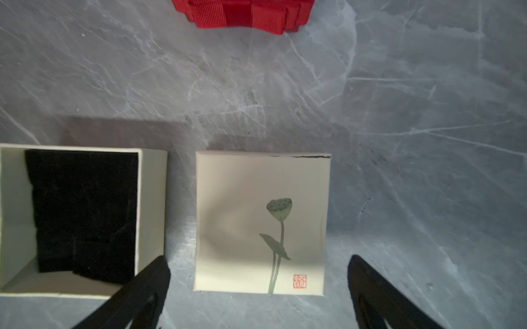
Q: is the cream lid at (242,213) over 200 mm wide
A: no
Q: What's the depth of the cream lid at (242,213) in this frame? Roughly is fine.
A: 12 cm
